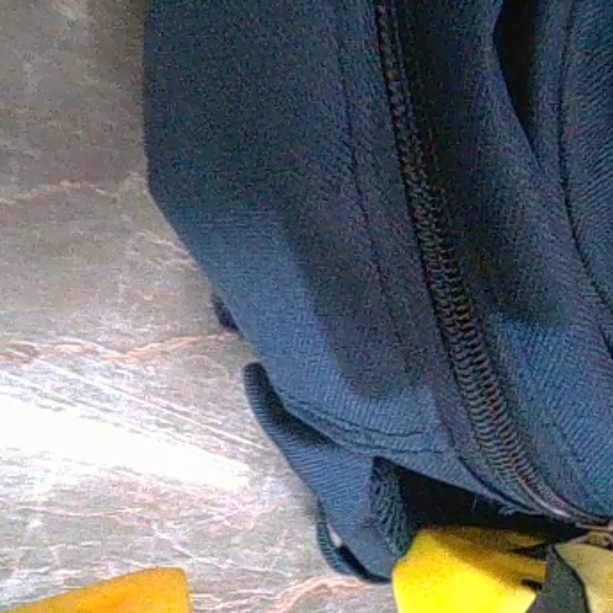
<question>what depth is the zipper near [434, 253] at
Give it in centimetres. Digits only.</question>
<answer>10.2</answer>
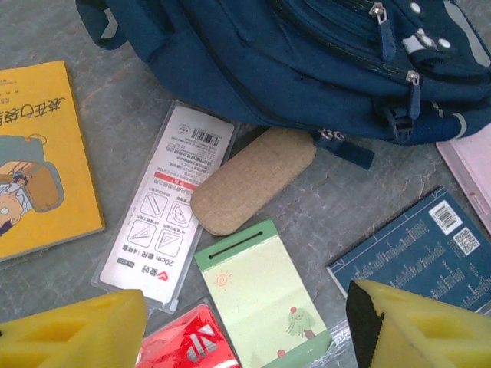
<question>what depth is the bag near [253, 62] at
Give it in centimetres. Digits only.</question>
<answer>22.8</answer>
